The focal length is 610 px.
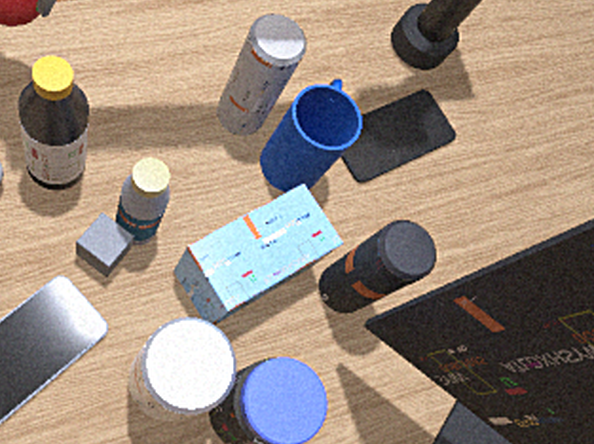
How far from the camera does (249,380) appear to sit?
0.454 m

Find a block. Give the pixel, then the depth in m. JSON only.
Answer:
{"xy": [103, 245], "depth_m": 0.529}

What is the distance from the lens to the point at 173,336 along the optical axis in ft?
1.478

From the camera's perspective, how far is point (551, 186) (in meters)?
0.785

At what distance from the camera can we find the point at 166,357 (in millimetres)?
443

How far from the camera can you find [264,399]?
17.79 inches

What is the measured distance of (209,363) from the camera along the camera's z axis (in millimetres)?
453

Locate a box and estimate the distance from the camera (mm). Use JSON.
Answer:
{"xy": [255, 255], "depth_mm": 535}

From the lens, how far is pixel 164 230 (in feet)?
1.948

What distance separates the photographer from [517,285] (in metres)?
0.392
